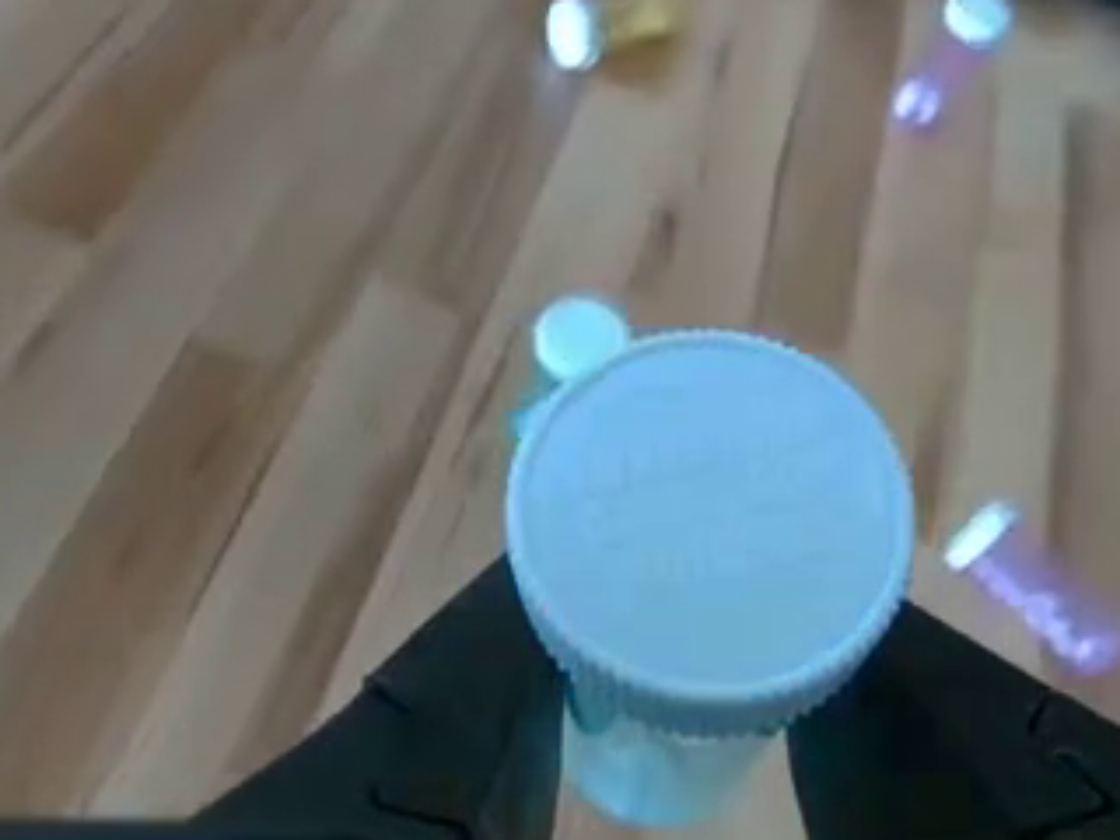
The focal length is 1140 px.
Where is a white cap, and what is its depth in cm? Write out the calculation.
Location: (705, 481)
Edges: (509, 533), (911, 533)
Span in the image = 911 - 509 = 402 px
Real span ≈ 2.7 cm
Depth = focal length * real span / span in the image = 1140 * 2.7 / 402 = 7.7 cm
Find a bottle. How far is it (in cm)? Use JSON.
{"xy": [978, 12], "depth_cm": 46.9}
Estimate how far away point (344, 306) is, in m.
0.394
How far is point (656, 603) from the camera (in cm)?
7.4
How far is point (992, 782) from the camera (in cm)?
6.4
